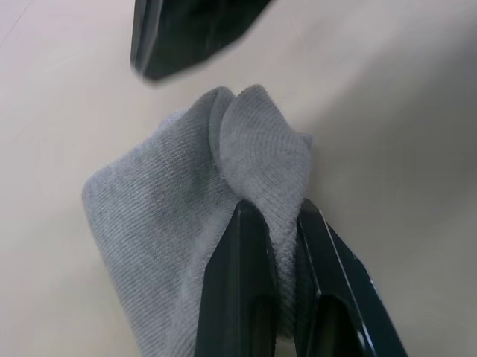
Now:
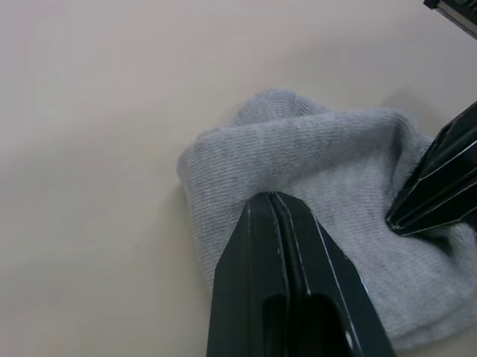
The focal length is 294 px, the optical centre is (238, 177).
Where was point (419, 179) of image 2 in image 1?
moved
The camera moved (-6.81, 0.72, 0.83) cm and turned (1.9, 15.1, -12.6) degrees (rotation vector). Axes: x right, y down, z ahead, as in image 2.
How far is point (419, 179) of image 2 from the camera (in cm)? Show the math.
In image 1: it moved, so can't triangulate
Depth ≈ 9.7 cm
